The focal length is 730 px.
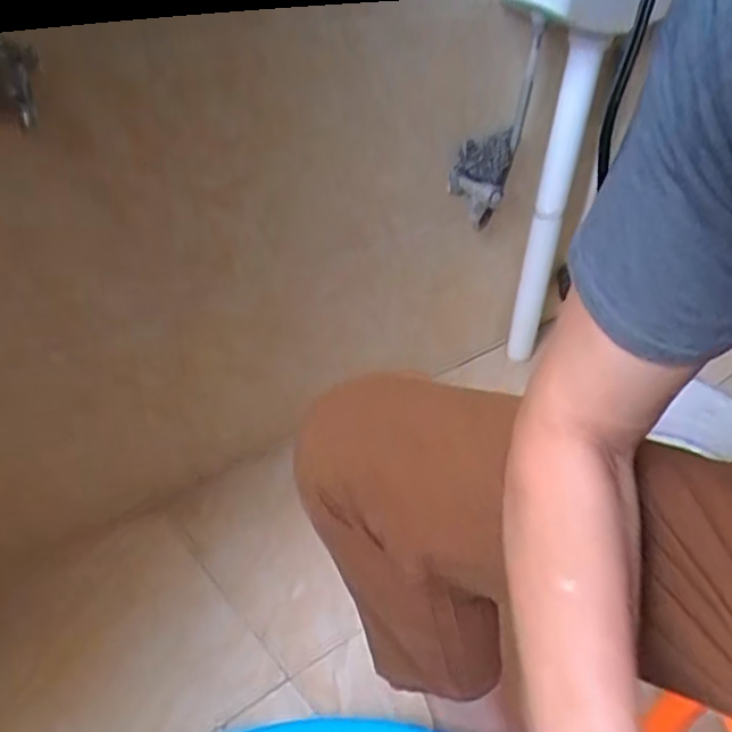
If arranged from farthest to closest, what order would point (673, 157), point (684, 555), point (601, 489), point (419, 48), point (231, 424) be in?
point (231, 424), point (419, 48), point (684, 555), point (601, 489), point (673, 157)

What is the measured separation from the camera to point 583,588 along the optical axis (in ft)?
1.16

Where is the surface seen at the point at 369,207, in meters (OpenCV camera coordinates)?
(0.006, -0.222, 1.019)

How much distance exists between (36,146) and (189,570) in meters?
0.53

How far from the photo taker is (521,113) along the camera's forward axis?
1.04 m

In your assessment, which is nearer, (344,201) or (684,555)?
(684,555)

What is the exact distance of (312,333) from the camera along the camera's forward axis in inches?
42.34

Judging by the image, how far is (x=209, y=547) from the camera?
917mm

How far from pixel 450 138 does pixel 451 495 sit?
77.7cm

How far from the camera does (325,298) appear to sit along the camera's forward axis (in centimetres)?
105.5

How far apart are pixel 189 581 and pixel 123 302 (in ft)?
1.13

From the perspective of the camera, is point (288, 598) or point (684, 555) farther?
point (288, 598)

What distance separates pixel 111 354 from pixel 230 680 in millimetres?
395

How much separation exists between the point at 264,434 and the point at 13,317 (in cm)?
43.8

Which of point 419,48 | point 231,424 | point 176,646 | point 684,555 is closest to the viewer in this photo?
point 684,555

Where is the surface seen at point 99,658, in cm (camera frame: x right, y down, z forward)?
(-29.5, 32.3, 80.6)

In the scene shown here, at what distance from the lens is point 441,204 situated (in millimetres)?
1154

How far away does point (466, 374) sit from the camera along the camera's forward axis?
1.32 meters

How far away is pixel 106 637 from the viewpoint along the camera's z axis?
82.1cm

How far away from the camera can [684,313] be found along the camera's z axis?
313 millimetres

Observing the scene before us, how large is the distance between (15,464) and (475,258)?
728 millimetres

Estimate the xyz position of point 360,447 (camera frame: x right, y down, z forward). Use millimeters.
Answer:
(-3, 48, 427)

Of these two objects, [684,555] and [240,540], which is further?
[240,540]
